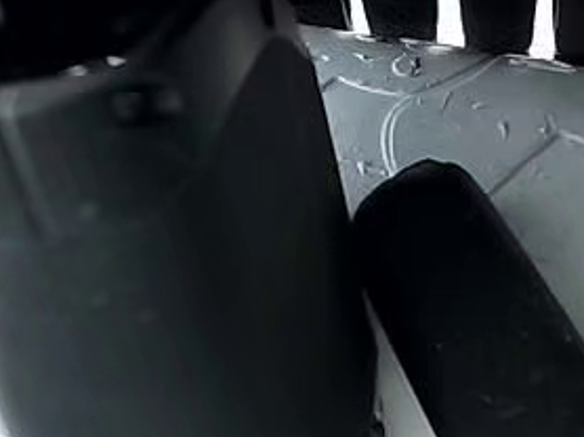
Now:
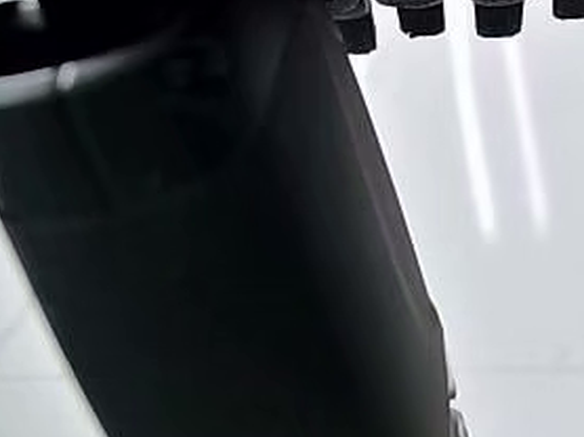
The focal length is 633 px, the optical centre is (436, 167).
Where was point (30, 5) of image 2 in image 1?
on the gripper
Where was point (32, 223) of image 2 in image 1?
on the gripper
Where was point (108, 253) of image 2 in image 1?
on the gripper
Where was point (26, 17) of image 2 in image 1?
on the gripper
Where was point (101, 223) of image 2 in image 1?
on the gripper
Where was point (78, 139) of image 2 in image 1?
on the gripper
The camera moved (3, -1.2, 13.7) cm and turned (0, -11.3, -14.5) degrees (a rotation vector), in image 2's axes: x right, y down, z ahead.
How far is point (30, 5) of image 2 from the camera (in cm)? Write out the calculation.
Same point in image 1: it moves with the camera, so can't triangulate
Depth by eye ≈ 5.2 cm
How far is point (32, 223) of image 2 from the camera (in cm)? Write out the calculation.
Same point in image 1: it moves with the camera, so can't triangulate
Depth by eye ≈ 5.0 cm
